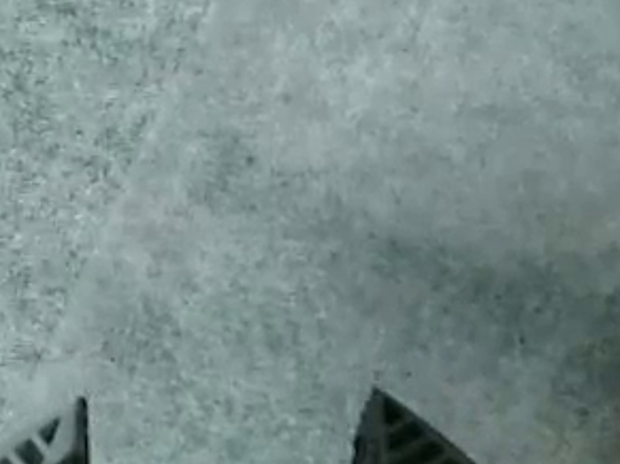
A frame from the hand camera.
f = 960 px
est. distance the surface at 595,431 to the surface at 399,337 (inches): 1.9
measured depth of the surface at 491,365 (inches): 9.0
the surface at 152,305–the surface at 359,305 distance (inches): 1.9
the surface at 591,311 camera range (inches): 9.1
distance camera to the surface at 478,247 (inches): 9.1
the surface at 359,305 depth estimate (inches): 8.9
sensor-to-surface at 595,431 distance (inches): 9.0
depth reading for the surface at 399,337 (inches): 8.9
